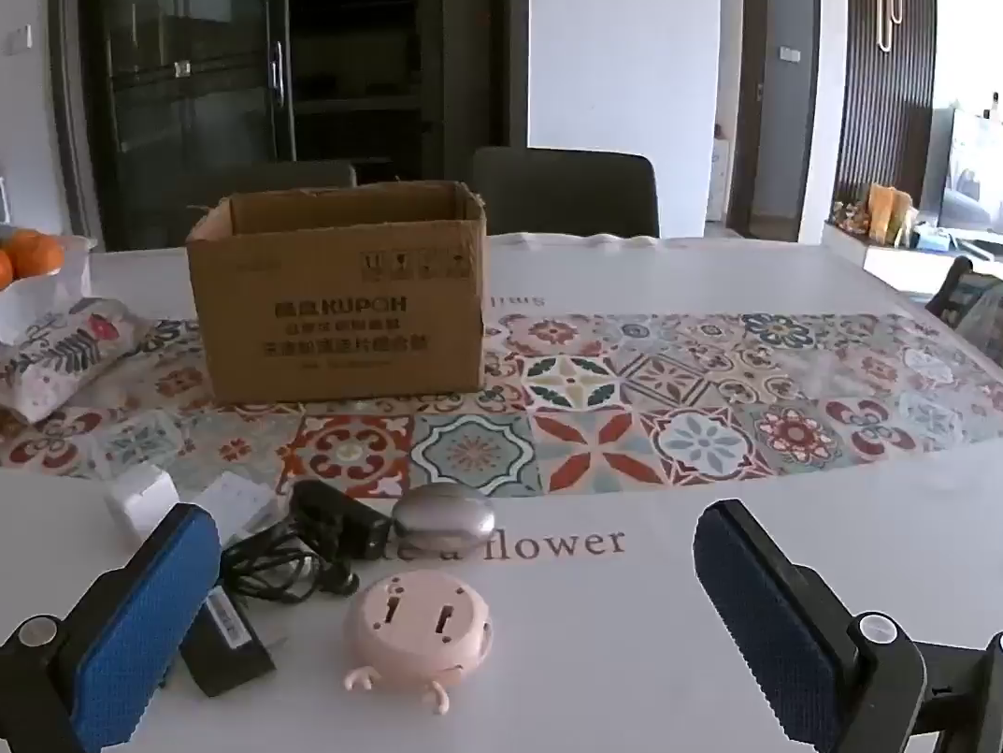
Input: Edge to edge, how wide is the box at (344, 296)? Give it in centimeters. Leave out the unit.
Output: 22.6
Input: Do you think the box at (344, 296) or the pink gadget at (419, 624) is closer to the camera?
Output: pink gadget
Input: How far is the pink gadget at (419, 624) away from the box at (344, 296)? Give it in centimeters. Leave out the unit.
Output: 25.2
